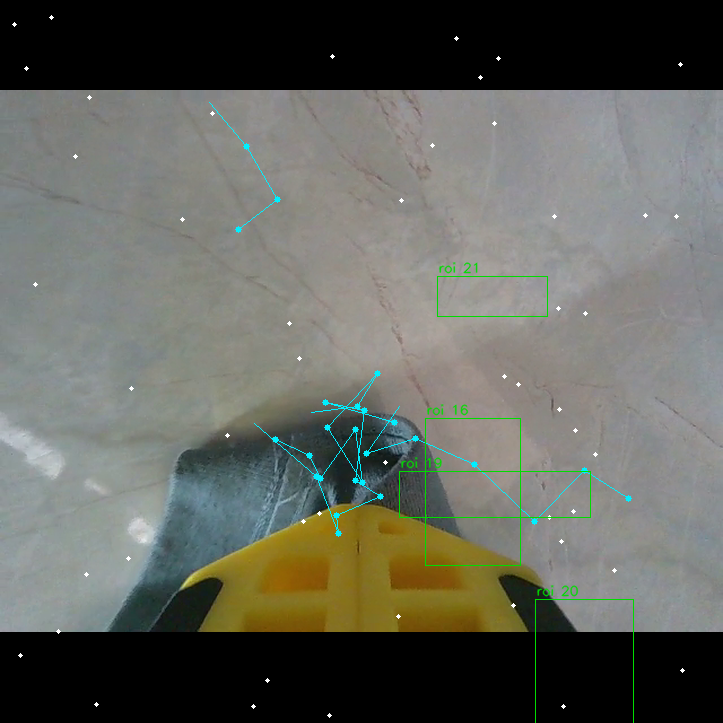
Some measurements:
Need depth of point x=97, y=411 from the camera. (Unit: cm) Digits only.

9.8

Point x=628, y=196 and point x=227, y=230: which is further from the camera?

point x=628, y=196

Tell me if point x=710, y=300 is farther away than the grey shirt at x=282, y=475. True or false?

True

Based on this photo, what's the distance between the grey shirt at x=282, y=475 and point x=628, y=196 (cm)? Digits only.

11.8

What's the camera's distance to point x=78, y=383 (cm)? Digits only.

9.5

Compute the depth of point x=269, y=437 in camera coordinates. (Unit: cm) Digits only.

10.9

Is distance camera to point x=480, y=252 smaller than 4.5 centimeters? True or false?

False

